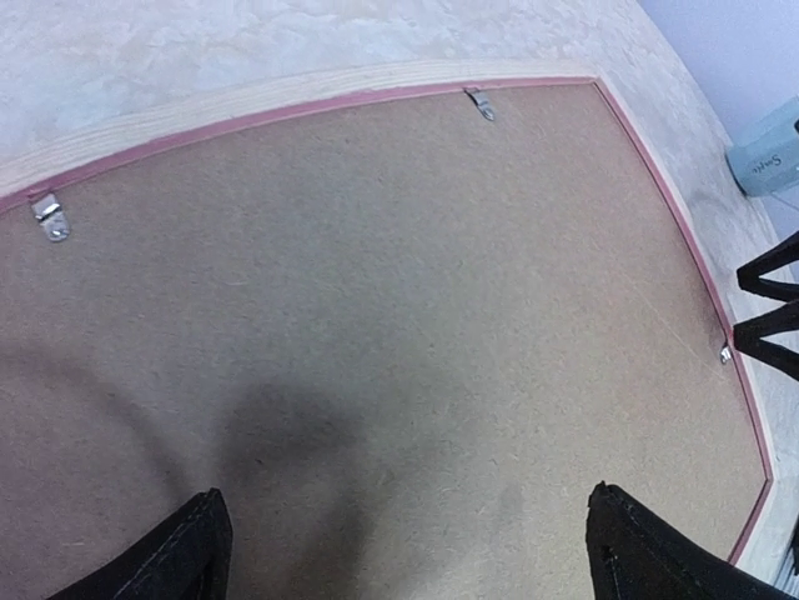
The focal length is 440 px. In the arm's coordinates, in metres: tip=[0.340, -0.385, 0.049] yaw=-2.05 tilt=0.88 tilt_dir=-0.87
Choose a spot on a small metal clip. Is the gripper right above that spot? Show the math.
Small metal clip: pixel (48, 211)
Spot straight below the gripper: (366, 506)
Offset right in the picture ≈ -0.104 m
Offset up in the picture ≈ 0.078 m
Picture right, in the arm's axes = (cos(yaw), sin(yaw)) = (cos(-2.05), sin(-2.05)) = (-0.461, -0.887)
Picture up, in the arm's axes = (-sin(yaw), cos(yaw)) = (0.887, -0.461)
Move = offset right * picture right + offset up * picture up = -0.104 * (-0.461, -0.887) + 0.078 * (0.887, -0.461) = (0.117, 0.056) m
Goal = tip + move = (0.340, -0.385) + (0.117, 0.056) = (0.457, -0.329) m
Distance to move = sqrt(0.117^2 + 0.056^2) = 0.130 m
Lined up (within 0.02 m)? 0.130 >= 0.02, so no
